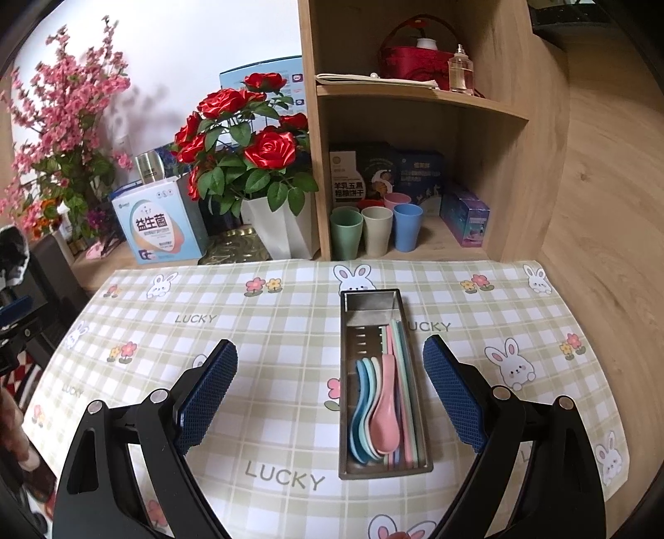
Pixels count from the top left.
Which is further off, the point at (199, 445) or the point at (143, 398)?
Answer:
The point at (143, 398)
Estimate the distance that separates the point at (199, 445) and the point at (179, 426). Use millimetres.
Answer:
283 mm
What's the as-the-crow-flies distance from the point at (213, 443) to the point at (128, 163)? Use millimetres.
Answer:
877 mm
How much distance lies between the point at (247, 443) and the point at (502, 182), point to point? Use millimetres.
Answer:
689 mm
From where this photo was taken, how far away is the point at (179, 426)? Use millimetres.
Answer:
61 mm
Camera-wise, the point at (128, 163) or the point at (213, 443), which is closer?
Answer:
The point at (213, 443)
Estimate the camera's range to the point at (247, 443). Use millimetres.
Answer:
259 mm
